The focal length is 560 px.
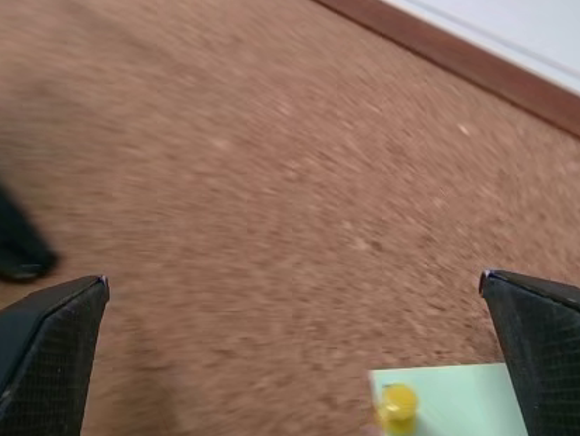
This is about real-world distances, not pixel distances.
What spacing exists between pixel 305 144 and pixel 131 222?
57 mm

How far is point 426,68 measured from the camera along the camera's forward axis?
0.640 ft

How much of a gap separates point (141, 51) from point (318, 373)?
137mm

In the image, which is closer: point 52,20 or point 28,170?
point 28,170

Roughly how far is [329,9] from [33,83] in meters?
0.115

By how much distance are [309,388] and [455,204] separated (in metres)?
0.067

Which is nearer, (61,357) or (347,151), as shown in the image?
(61,357)

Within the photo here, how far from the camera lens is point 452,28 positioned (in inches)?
8.85

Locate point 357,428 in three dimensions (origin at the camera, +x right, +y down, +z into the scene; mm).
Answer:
(13, 42, 109)

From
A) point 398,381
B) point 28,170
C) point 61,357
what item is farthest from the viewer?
point 28,170

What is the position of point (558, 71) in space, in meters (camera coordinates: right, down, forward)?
(0.094, -0.051, 0.205)

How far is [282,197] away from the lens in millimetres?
151

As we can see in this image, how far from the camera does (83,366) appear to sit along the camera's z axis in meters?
0.086

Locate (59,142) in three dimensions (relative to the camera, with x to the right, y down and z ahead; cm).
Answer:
(-7.0, -2.3, 16.3)

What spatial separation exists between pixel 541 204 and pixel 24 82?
166 millimetres

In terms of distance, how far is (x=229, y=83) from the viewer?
18.6cm

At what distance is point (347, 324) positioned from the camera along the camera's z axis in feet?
0.412

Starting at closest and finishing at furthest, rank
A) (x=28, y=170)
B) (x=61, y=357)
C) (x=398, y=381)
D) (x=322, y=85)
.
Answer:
(x=61, y=357) < (x=398, y=381) < (x=28, y=170) < (x=322, y=85)

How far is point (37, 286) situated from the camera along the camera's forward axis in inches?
5.05

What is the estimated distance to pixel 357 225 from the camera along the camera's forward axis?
0.146 metres

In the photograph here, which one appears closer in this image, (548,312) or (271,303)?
(548,312)

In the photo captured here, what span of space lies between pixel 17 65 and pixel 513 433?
0.188 metres

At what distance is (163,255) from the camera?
13.6 centimetres
